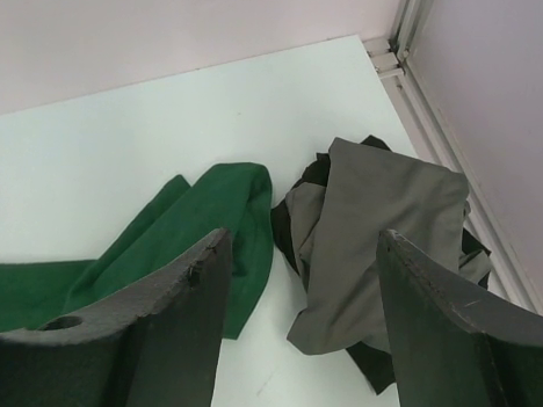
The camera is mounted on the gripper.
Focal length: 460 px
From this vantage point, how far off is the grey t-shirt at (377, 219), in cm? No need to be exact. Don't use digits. Forty-four centimetres
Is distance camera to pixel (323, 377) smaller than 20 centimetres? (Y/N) N
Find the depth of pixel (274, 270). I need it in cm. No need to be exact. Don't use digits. Forty-nine centimetres
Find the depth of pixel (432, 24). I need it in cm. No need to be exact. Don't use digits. Fifty-eight centimetres
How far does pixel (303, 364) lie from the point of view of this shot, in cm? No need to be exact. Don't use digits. Forty-five centimetres
